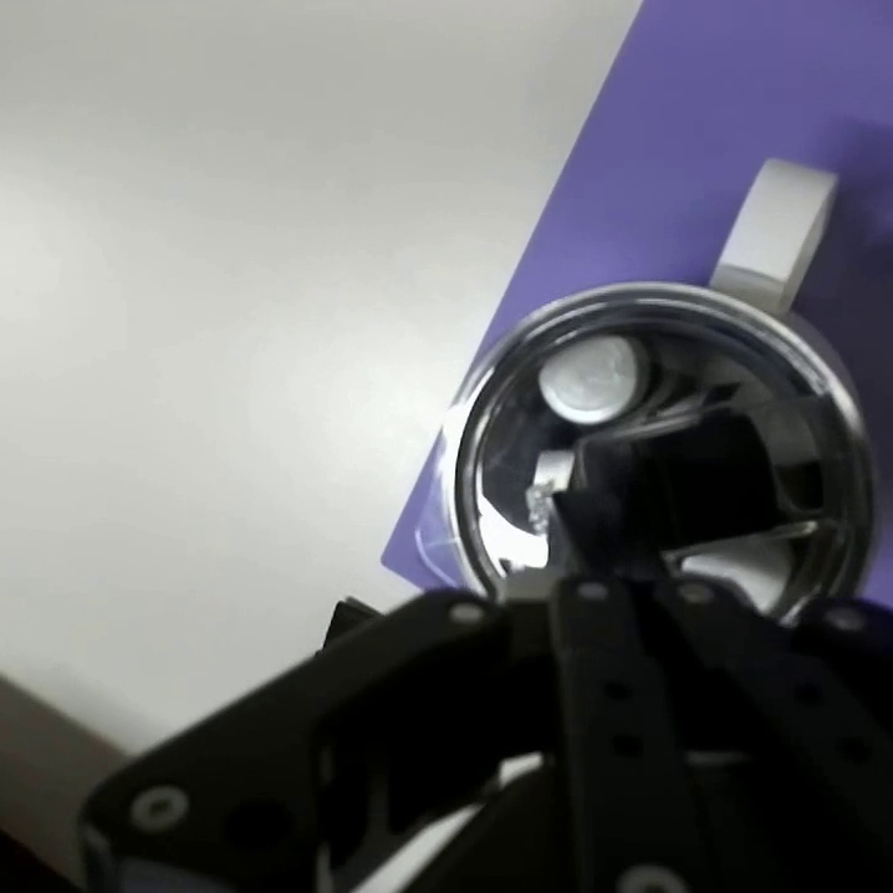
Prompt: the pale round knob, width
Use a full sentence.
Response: Edge to edge, the pale round knob spans 0.022m.

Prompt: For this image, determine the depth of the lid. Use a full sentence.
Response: Along the camera's viewing axis, the lid is 0.176m out.

